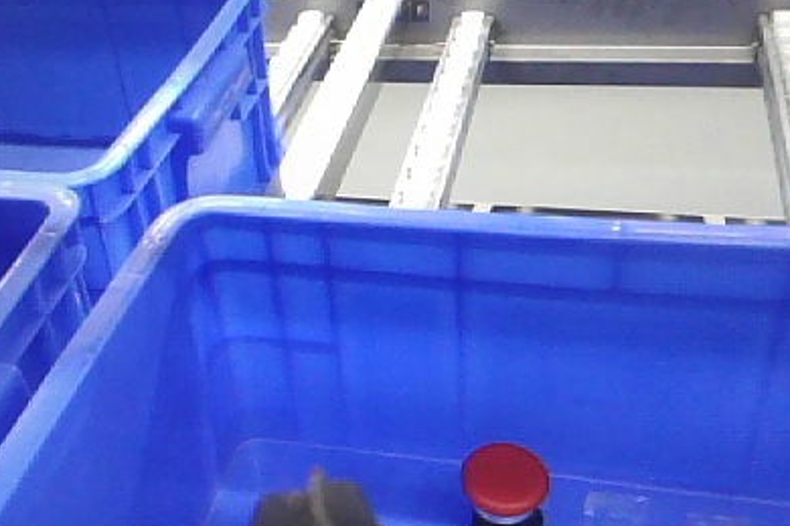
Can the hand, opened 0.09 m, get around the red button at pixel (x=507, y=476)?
yes
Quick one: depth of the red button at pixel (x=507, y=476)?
I'd estimate 44.4 cm.
